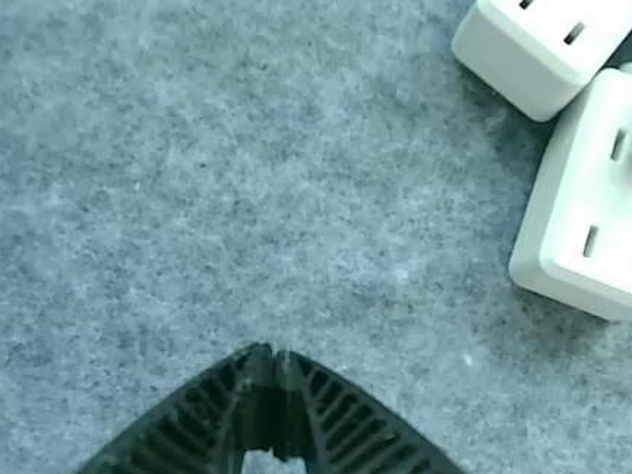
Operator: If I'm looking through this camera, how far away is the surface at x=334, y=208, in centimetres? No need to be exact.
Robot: It's roughly 15 cm from the lens.
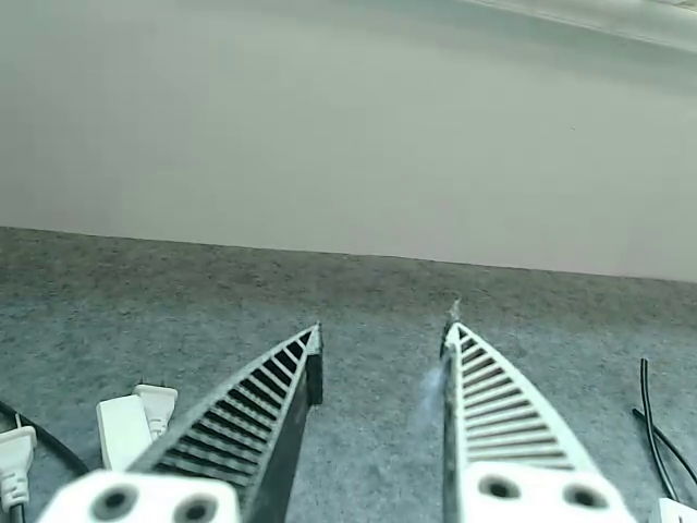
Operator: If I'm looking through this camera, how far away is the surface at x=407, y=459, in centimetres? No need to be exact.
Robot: It's roughly 28 cm from the lens.
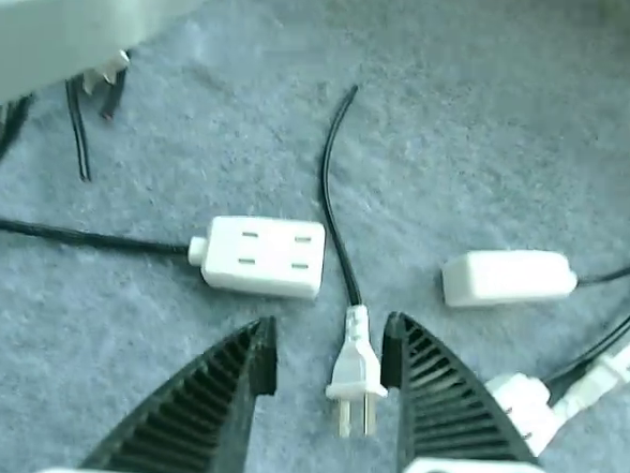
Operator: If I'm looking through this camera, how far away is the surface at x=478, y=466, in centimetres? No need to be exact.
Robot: It's roughly 7 cm from the lens.
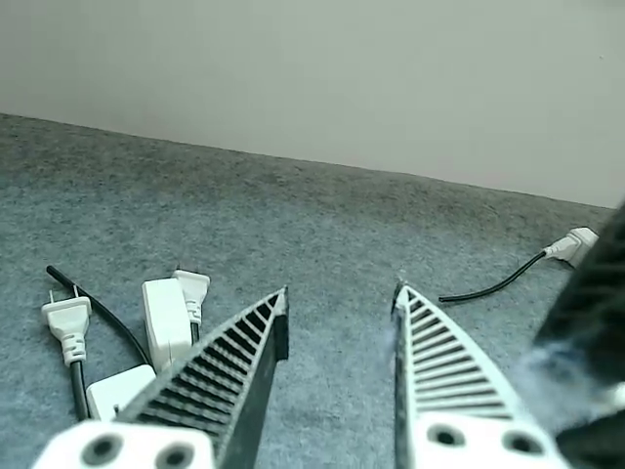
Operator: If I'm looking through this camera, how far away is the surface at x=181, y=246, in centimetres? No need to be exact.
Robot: It's roughly 31 cm from the lens.
